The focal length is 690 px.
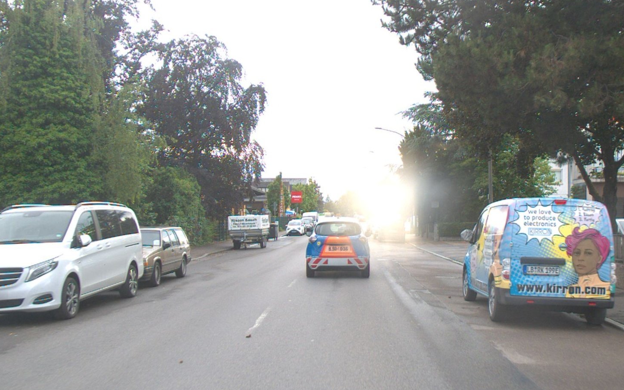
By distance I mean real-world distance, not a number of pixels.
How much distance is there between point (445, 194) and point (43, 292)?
126ft

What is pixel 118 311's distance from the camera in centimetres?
1224

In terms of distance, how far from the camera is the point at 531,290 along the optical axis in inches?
389

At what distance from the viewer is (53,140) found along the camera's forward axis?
69.9 ft

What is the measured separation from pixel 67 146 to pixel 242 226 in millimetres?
17567

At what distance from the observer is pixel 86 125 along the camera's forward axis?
2232 cm

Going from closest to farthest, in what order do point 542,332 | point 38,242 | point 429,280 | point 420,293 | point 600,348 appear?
1. point 600,348
2. point 542,332
3. point 38,242
4. point 420,293
5. point 429,280

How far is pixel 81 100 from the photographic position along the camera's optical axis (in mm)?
22393

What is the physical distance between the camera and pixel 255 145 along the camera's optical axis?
47801 millimetres

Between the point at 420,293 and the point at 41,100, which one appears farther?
the point at 41,100

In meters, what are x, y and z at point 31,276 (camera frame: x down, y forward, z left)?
(1.21, 11.09, 4.36)

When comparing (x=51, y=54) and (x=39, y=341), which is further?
(x=51, y=54)

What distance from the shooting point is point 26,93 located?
21589 millimetres

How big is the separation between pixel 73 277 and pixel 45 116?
11.3 meters

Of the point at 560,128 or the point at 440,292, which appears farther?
the point at 560,128

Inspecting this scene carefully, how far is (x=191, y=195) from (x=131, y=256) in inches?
901

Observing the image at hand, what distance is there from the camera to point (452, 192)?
48336 millimetres

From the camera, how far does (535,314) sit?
10639 millimetres

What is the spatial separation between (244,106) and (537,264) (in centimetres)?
3779

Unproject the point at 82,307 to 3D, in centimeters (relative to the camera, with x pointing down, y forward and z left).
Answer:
(190, 1257, 407)

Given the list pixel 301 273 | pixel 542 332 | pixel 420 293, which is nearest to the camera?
pixel 542 332

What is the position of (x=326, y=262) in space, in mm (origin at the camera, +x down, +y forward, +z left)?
(1637, 17552, -369)

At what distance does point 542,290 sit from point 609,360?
2.57 metres
